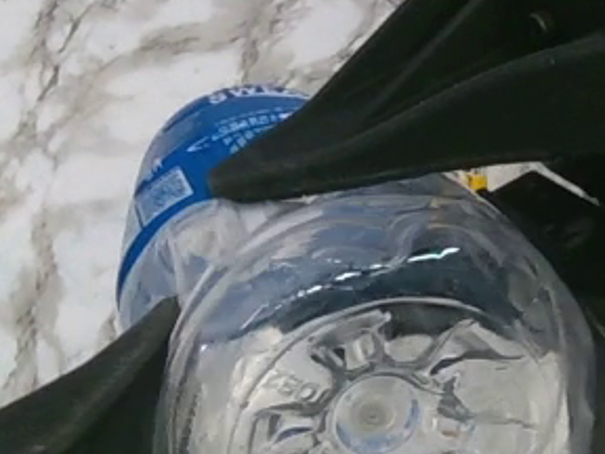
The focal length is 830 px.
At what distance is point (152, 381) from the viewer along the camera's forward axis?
0.12 meters

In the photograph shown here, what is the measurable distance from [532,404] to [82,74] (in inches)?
19.82

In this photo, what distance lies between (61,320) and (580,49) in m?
0.42

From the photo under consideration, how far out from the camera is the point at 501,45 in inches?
6.61

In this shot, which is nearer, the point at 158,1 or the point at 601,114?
the point at 601,114

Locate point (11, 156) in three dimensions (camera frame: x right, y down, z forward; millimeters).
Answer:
(-178, -44, 541)

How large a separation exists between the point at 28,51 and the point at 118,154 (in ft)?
0.34

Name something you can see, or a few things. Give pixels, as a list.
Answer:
- clear bottle (368, 438)

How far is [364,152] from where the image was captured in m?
0.16

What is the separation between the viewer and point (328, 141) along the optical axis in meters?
0.17

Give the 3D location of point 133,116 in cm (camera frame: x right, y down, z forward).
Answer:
(-10.9, -7.3, 56.2)

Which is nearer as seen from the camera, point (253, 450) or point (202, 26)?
point (253, 450)

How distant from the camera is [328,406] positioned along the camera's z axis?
12.4cm

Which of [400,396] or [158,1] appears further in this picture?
[158,1]

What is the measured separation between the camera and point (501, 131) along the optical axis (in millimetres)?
142

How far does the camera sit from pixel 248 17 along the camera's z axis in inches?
24.09

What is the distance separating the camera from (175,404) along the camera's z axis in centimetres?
12.4

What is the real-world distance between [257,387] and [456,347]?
0.100 feet
